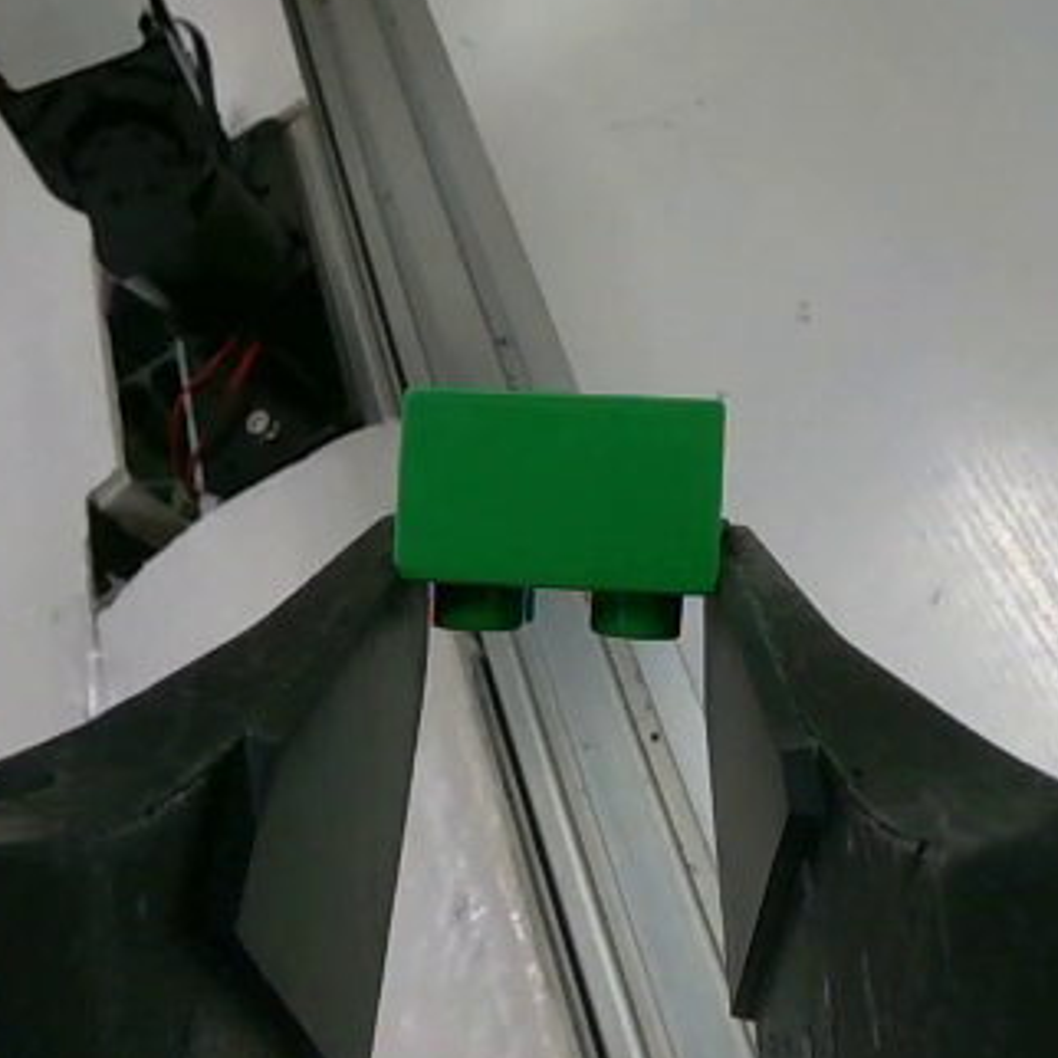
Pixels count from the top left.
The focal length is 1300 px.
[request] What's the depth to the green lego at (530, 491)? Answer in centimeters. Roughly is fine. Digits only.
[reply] 13
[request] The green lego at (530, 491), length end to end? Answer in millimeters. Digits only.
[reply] 31
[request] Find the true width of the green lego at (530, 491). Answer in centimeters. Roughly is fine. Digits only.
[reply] 2
